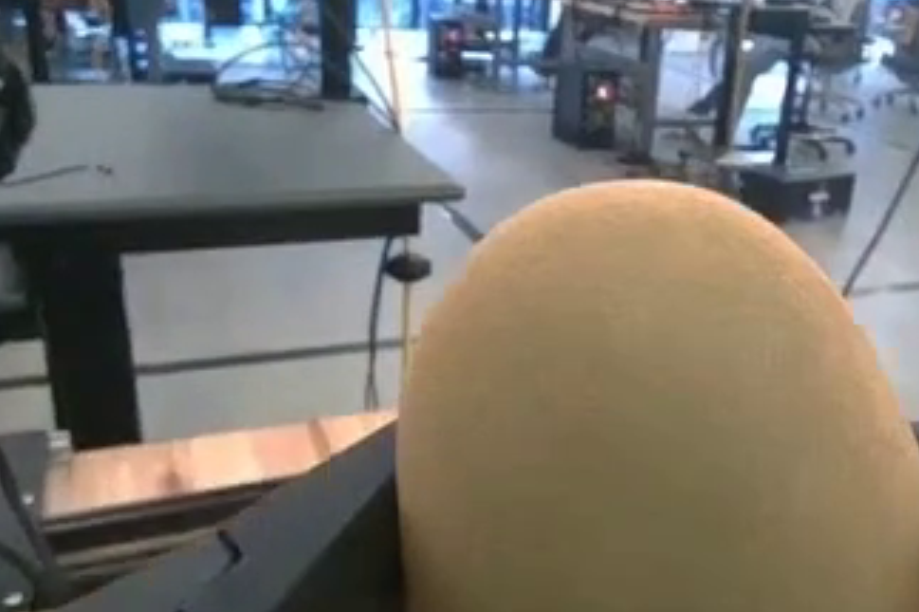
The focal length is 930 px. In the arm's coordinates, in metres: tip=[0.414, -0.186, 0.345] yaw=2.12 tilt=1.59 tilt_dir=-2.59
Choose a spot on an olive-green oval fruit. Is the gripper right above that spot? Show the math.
Olive-green oval fruit: pixel (675, 462)
Spot straight below the gripper: (683, 452)
Gap right in the image ~ -0.005 m
Gap up in the image ~ -0.027 m
Image right, in the arm's axes = (cos(yaw), sin(yaw)) = (cos(2.12), sin(2.12)) = (-0.522, 0.853)
Image up, in the arm's axes = (-sin(yaw), cos(yaw)) = (-0.853, -0.522)
Move = gap right * image right + gap up * image up = -0.005 * (-0.522, 0.853) + (-0.027) * (-0.853, -0.522) = (0.026, 0.010) m
Goal = tip + move = (0.414, -0.186) + (0.026, 0.010) = (0.440, -0.176) m
Length of the move = sqrt(0.026**2 + 0.010**2) = 0.028 m
Lined up (within 0.02 m)? 0.028 >= 0.02, so no
